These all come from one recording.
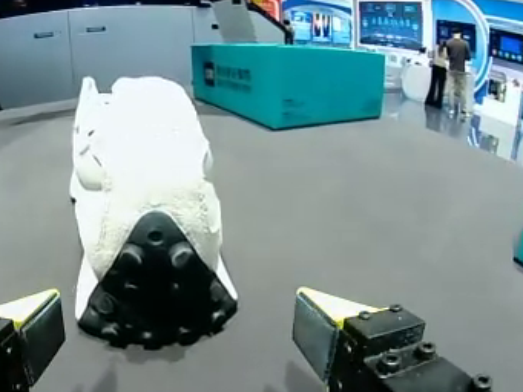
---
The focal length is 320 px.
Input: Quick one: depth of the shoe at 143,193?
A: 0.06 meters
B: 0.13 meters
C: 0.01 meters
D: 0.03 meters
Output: B
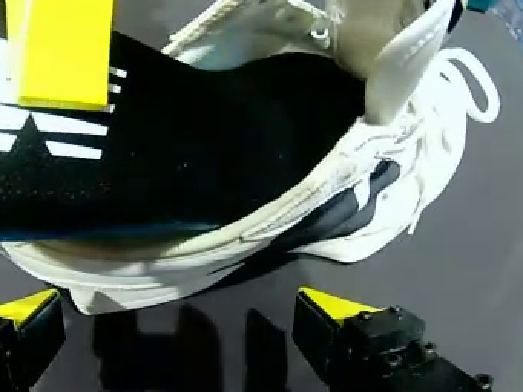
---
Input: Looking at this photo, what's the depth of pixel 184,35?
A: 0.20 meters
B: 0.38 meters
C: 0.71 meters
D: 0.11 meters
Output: D
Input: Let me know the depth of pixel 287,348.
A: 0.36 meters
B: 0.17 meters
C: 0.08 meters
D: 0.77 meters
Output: B
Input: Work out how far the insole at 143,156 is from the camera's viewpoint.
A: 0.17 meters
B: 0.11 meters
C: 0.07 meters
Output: C
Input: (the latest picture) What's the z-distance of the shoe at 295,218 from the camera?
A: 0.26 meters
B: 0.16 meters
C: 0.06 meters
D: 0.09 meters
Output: D
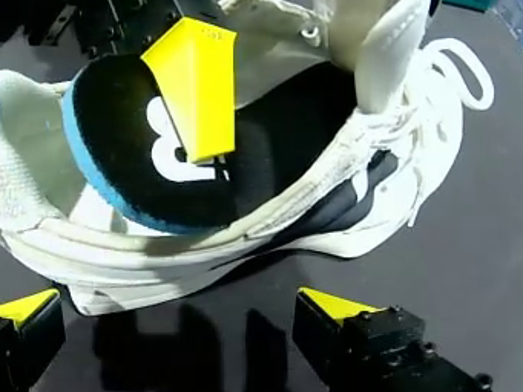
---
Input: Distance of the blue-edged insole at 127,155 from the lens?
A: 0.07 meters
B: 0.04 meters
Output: A
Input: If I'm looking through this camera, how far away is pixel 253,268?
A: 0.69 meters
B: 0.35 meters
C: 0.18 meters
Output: C
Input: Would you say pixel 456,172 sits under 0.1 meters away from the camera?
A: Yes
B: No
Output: B
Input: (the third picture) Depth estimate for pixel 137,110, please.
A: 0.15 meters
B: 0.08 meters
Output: B
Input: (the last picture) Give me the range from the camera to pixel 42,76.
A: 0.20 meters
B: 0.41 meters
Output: A
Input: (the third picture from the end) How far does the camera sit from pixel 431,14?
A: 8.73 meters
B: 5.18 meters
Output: B
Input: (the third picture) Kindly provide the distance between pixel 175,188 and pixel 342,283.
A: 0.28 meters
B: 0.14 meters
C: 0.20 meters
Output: B
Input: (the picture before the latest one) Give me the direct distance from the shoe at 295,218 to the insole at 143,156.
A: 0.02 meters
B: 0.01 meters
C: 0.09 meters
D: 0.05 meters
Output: D
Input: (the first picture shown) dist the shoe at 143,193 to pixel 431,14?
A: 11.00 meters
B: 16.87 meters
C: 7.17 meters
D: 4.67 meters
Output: C
